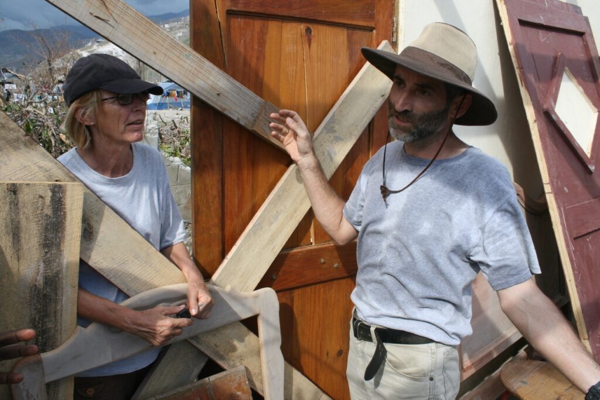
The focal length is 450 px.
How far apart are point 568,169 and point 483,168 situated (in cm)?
159

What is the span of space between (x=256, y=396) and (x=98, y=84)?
149 centimetres

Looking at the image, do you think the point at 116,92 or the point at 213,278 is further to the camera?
the point at 213,278

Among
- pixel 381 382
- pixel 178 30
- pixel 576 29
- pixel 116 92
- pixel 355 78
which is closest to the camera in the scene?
pixel 116 92

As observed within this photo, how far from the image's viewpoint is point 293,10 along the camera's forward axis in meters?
1.95

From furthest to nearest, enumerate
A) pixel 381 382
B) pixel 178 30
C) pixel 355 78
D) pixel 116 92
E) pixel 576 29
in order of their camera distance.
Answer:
pixel 178 30 → pixel 576 29 → pixel 355 78 → pixel 381 382 → pixel 116 92

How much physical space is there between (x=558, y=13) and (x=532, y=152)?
0.98 metres

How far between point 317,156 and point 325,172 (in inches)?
3.5

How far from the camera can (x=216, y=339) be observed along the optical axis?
183 centimetres

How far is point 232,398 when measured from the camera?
178 centimetres

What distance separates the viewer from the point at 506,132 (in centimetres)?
312

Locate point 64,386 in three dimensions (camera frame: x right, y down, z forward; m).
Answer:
(-0.77, 0.61, 1.45)

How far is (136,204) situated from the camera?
162 centimetres

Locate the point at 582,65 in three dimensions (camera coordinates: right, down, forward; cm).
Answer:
(205, -97, 323)

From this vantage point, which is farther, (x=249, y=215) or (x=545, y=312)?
(x=249, y=215)

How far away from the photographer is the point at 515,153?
3248 millimetres

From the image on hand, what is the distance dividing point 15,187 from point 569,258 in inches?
110

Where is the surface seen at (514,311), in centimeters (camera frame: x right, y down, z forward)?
(75, 39, 156)

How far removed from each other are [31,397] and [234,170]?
3.54 feet

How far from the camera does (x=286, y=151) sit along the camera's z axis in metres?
1.97

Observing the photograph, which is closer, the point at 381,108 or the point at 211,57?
the point at 211,57

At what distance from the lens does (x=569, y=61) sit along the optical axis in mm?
3100

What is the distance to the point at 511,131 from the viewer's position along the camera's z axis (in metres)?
3.16
